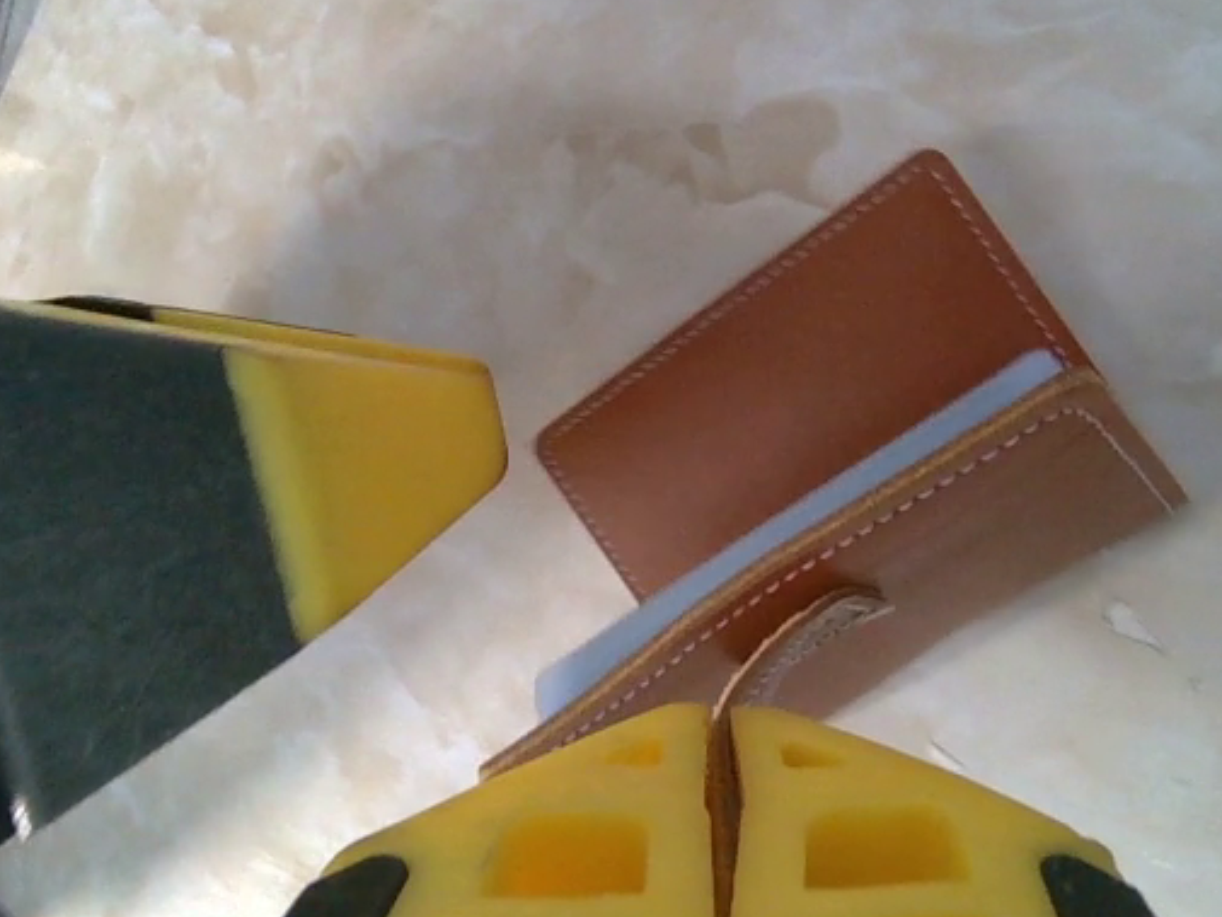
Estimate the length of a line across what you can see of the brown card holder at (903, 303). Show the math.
Real size: about 8.0 cm
Edges: (643, 357), (872, 684)
Apparent size = sqrt((872 - 643)^2 + (684 - 357)^2) = 399 px
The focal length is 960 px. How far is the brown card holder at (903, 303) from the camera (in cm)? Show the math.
Depth = focal length * real size / apparent size = 960 * 8.0 / 399 = 19.2 cm
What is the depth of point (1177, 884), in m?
0.163
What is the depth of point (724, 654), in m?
0.129
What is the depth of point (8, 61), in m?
0.402
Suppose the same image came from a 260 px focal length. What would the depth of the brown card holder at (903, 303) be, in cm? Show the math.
Depth = focal length * real size / apparent size = 260 * 8.0 / 399 = 5.2 cm
